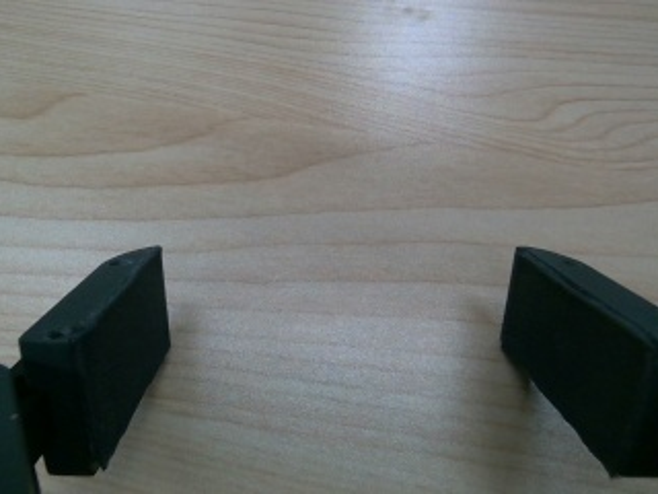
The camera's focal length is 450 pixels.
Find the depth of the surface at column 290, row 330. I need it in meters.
0.106 meters

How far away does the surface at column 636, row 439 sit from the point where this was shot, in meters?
0.065 meters

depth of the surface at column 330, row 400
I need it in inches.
3.9 inches

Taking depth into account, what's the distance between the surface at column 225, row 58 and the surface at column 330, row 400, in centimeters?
11.5 centimeters

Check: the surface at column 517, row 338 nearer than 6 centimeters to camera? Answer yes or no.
no

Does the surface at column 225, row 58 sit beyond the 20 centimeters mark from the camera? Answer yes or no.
no

